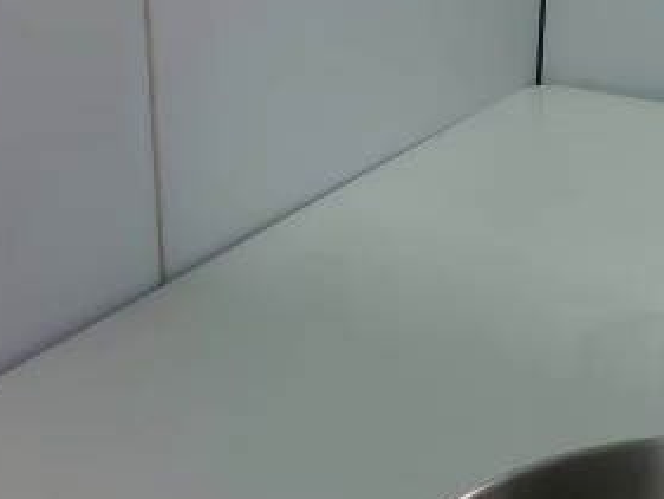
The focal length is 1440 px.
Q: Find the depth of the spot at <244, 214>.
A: roughly 73.3 cm
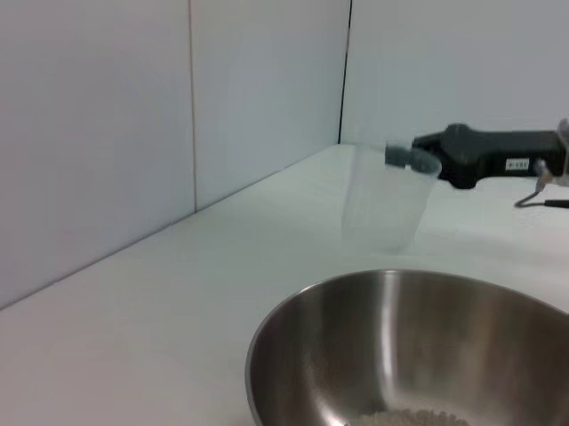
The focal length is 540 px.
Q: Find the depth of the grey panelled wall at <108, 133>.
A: roughly 53.5 cm
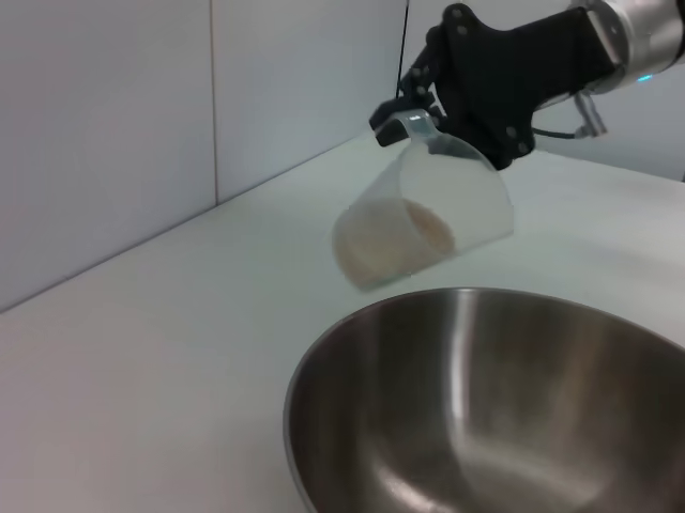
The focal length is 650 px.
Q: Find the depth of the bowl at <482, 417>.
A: roughly 38.8 cm
